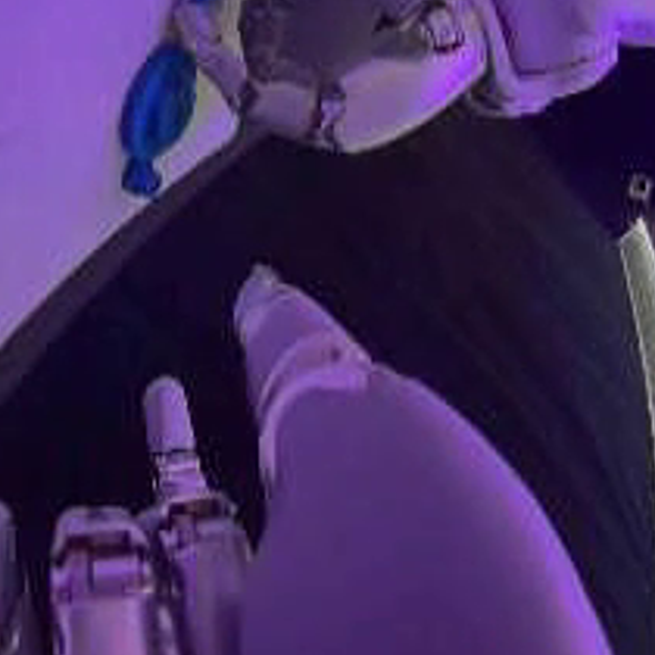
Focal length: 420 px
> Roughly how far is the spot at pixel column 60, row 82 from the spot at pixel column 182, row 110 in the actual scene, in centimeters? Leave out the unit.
9.5
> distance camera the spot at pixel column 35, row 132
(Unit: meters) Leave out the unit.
0.158
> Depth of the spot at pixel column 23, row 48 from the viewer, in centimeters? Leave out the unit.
12.9
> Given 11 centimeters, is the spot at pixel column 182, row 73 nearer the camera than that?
Nope
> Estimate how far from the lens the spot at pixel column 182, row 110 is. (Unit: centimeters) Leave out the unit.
24.8
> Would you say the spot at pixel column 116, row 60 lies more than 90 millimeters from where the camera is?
Yep
